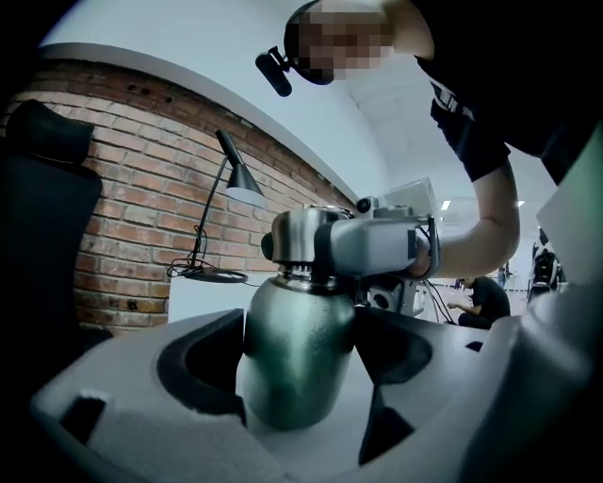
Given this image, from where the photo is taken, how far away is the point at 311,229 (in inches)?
2.65

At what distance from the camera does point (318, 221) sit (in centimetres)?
6.7

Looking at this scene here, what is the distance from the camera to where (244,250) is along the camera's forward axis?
595 mm

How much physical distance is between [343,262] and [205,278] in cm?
43.0

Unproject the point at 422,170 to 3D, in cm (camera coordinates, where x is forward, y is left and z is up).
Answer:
(205.2, -228.2, 132.9)

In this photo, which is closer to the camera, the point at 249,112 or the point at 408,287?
the point at 408,287

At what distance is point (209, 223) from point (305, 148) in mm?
607

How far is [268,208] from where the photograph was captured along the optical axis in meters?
0.69

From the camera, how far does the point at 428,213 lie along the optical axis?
10.2 centimetres

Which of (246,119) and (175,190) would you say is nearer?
(175,190)

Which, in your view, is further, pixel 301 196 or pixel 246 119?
pixel 301 196

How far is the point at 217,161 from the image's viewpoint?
483 millimetres

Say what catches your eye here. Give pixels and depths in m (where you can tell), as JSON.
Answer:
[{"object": "bottle", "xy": [296, 349], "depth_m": 0.069}, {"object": "brick wall", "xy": [123, 188]}, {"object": "lamp", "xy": [232, 179], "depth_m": 0.418}]

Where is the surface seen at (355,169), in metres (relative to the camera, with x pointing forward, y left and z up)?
(1.150, -0.478, 0.635)

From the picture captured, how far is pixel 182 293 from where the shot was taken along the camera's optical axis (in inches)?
9.53

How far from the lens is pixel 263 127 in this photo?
0.56 meters

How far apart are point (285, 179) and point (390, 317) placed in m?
0.80

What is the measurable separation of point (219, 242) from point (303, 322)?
0.55m
